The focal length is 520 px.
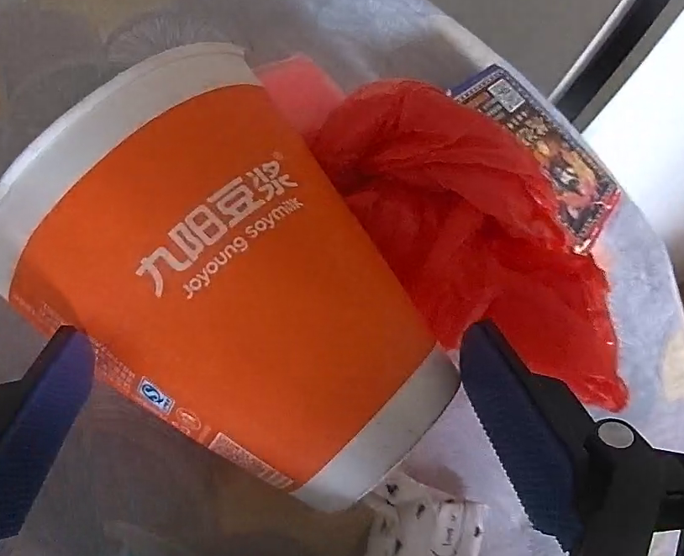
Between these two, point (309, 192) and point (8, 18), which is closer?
point (309, 192)

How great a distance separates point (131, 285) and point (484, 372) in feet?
0.239

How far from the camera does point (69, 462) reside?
12.1 centimetres

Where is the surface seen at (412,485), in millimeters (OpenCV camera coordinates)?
(21, 59, 138)

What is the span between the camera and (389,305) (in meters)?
0.114

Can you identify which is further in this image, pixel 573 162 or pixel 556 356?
pixel 573 162

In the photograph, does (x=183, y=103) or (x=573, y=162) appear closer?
(x=183, y=103)

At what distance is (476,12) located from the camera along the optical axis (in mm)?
612

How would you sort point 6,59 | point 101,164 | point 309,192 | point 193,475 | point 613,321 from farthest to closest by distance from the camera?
point 613,321
point 6,59
point 193,475
point 309,192
point 101,164

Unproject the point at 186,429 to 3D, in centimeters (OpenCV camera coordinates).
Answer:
(-3.3, 3.4, 10.7)

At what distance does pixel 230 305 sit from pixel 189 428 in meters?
0.031

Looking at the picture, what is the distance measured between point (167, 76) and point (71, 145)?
0.079ft

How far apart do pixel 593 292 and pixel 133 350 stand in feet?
0.430

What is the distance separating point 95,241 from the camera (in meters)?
0.090

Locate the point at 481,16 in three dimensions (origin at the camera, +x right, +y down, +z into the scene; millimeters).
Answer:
(195, -336, 605)

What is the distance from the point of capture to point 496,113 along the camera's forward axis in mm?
215

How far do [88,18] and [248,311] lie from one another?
6.60 inches

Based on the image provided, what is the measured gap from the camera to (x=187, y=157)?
3.69 inches

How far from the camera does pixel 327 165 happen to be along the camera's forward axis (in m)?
0.146

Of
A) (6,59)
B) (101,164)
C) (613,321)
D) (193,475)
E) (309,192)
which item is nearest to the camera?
(101,164)

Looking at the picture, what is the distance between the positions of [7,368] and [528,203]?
157 millimetres

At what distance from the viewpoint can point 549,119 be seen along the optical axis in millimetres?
228

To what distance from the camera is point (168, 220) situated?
0.092 meters
